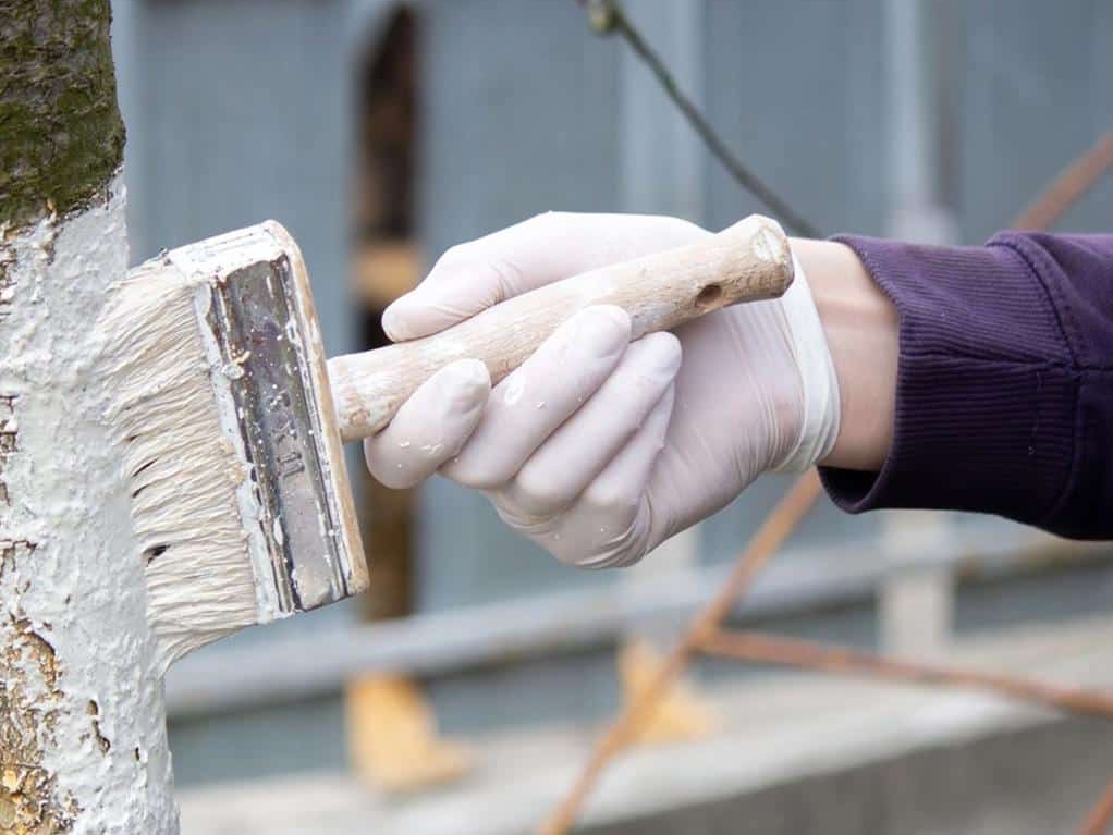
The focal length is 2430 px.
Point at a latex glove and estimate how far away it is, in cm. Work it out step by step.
Pixel: (606, 396)
Edge pixels: (423, 388), (838, 409)
Span in pixels = sqrt((838 - 423)^2 + (409 - 388)^2) = 416 px
True span: about 13.3 cm
Distance from the camera = focal length * true span / span in pixels = 2430 * 13.3 / 416 = 77.7 cm
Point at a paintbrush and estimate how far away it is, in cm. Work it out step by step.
Pixel: (300, 407)
Edge pixels: (133, 490), (763, 217)
Span in pixels = sqrt((763 - 133)^2 + (490 - 217)^2) = 687 px
True span: about 19.2 cm
Distance from the camera = focal length * true span / span in pixels = 2430 * 19.2 / 687 = 67.9 cm
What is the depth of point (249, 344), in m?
0.67
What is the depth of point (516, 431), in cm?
74.5
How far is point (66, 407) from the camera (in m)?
0.65
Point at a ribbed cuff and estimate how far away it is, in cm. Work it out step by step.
Pixel: (970, 388)
Edge pixels: (958, 247), (979, 510)
Span in pixels = sqrt((979 - 958)^2 + (510 - 247)^2) = 264 px
True span: about 8.6 cm
Distance from the camera = focal length * true span / span in pixels = 2430 * 8.6 / 264 = 79.2 cm
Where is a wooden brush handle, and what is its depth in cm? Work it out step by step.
Pixel: (551, 306)
Edge pixels: (332, 391), (783, 243)
Span in pixels = sqrt((783 - 332)^2 + (391 - 243)^2) = 475 px
True span: about 14.6 cm
Distance from the camera = focal length * true span / span in pixels = 2430 * 14.6 / 475 = 74.7 cm
